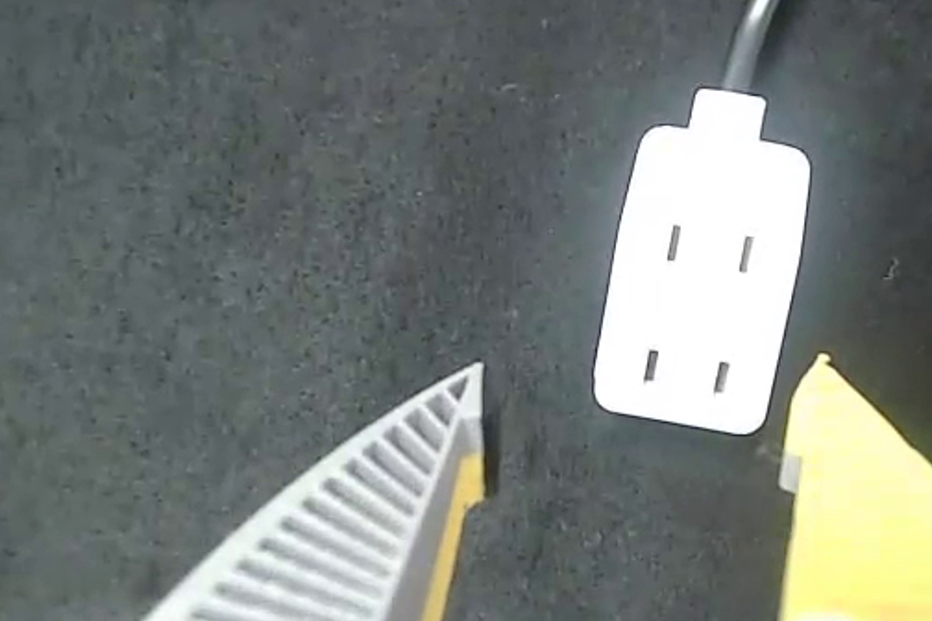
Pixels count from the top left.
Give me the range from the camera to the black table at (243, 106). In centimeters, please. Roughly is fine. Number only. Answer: 15
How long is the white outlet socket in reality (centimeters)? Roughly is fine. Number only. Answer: 6
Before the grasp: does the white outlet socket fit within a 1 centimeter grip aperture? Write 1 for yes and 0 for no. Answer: 0
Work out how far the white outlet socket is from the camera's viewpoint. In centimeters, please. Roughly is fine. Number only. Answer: 14
